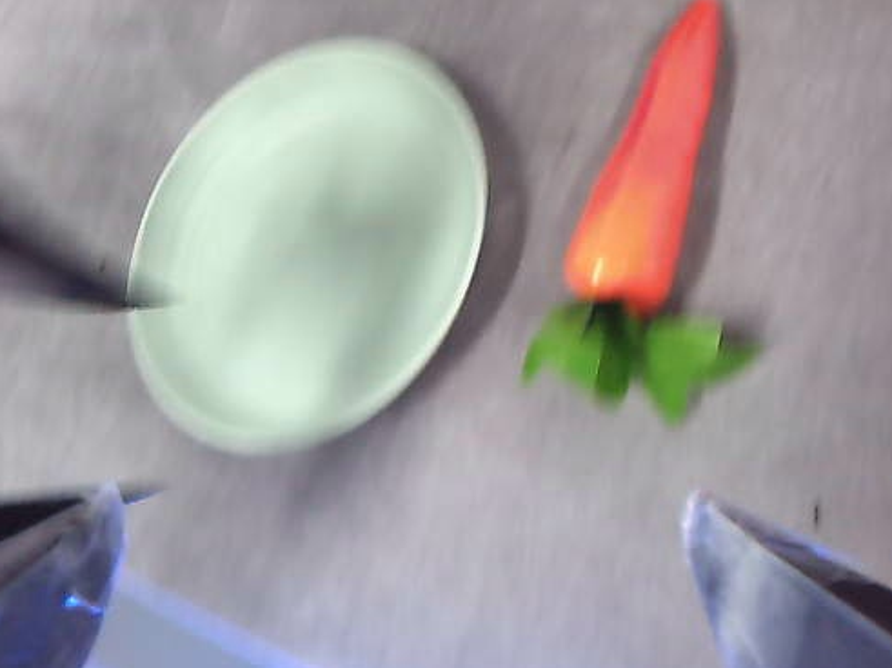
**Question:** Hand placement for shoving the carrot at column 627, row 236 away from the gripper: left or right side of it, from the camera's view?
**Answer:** Left

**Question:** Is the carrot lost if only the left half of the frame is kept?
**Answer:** Yes

